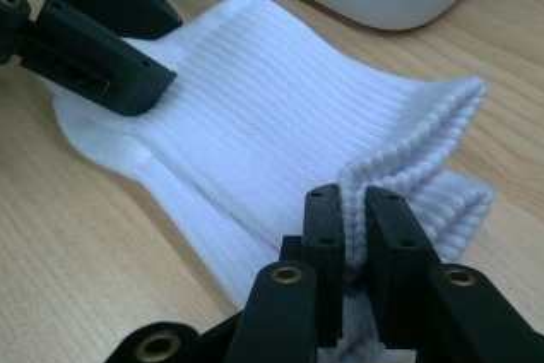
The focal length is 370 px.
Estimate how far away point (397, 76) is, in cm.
16.1
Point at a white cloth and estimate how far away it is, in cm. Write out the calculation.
Pixel: (277, 120)
Opposite edges: (129, 176), (480, 100)
Size in pixels = √((480 − 129)² + (176 − 100)²) = 359 px
True size ≈ 12.1 cm
Depth = focal length × true size ÷ size in pixels = 370 × 12.1 ÷ 359 = 12.5 cm
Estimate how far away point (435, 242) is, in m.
0.103
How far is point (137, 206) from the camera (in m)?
0.127
